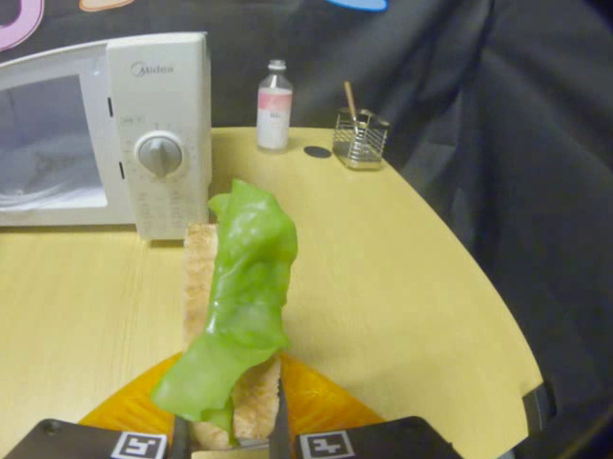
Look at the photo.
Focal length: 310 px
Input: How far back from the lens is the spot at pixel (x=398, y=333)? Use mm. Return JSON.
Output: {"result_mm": 316}
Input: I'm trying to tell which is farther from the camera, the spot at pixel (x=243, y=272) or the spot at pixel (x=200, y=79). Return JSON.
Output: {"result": "spot at pixel (x=200, y=79)"}
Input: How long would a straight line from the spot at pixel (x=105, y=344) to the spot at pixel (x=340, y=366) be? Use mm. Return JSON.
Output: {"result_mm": 227}
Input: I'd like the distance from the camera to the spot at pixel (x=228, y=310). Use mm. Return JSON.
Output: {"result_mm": 101}
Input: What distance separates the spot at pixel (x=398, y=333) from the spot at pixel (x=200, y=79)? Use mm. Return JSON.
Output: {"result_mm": 351}
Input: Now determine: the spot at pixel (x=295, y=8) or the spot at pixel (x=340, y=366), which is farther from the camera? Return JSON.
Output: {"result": "spot at pixel (x=295, y=8)"}
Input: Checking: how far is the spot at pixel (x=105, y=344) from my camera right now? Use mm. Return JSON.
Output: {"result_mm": 221}
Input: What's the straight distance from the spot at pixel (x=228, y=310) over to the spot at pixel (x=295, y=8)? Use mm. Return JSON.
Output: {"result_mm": 763}
